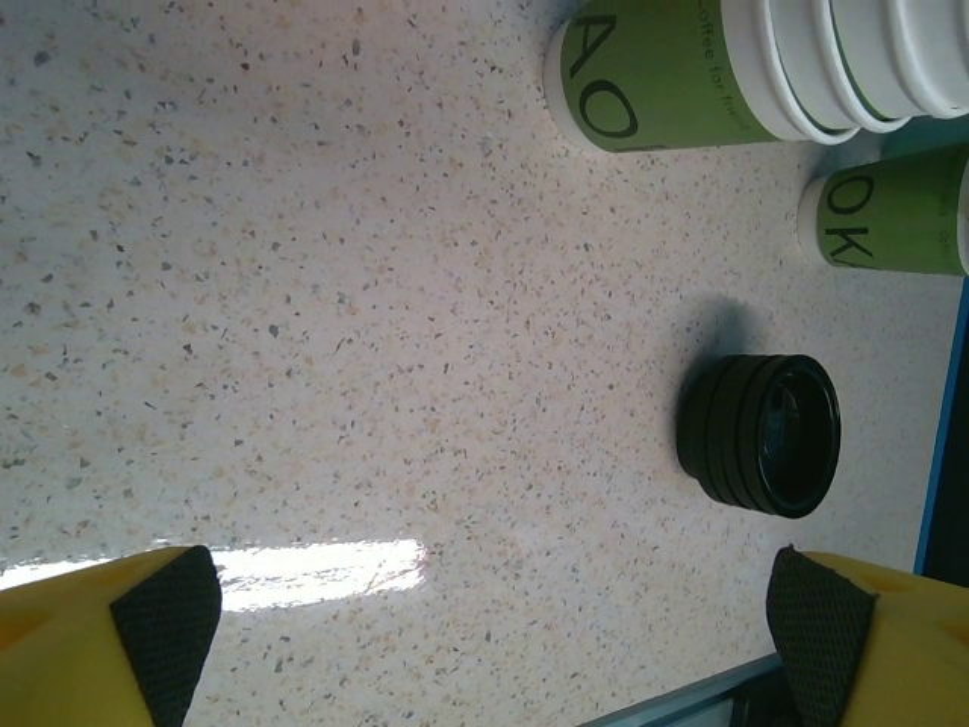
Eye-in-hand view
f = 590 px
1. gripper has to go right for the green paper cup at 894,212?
yes
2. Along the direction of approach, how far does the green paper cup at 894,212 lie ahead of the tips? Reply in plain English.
295 millimeters along the approach axis.
